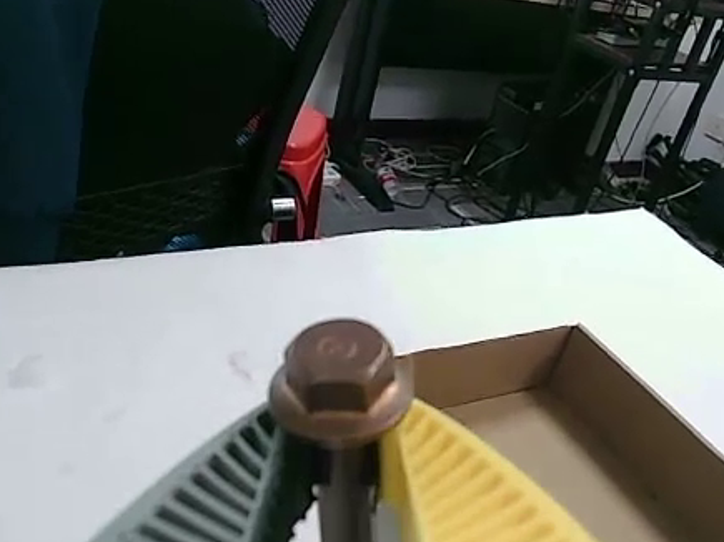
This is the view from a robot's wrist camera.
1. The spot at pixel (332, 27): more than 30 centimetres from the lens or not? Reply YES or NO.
YES
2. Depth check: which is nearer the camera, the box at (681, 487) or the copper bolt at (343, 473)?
the copper bolt
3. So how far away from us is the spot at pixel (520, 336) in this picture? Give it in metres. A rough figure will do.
~0.44 metres
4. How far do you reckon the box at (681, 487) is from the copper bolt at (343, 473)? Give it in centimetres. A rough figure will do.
~34 centimetres
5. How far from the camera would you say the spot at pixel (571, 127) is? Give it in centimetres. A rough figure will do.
~259 centimetres
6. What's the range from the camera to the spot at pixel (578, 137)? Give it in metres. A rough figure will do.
~2.60 metres
